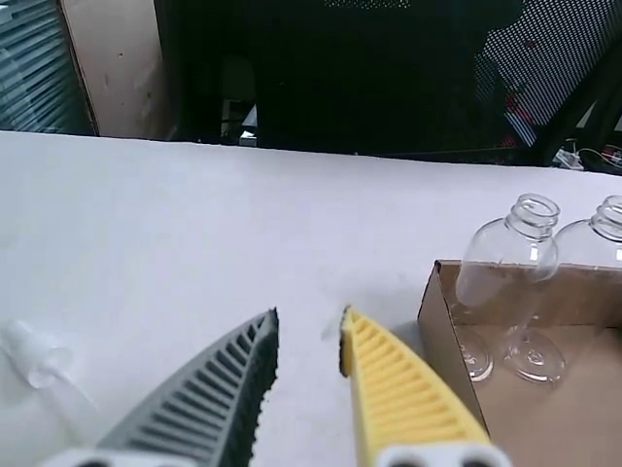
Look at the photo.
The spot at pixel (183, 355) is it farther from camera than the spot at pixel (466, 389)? yes
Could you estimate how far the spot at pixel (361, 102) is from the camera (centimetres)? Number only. 58.9
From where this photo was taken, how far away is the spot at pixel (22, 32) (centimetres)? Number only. 82.1
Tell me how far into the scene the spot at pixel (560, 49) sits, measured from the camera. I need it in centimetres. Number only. 52.6
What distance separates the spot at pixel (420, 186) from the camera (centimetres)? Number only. 42.2
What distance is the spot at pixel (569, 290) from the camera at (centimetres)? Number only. 25.9
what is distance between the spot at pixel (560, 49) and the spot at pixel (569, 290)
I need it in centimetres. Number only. 39.7
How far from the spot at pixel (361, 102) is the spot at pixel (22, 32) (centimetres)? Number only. 68.2
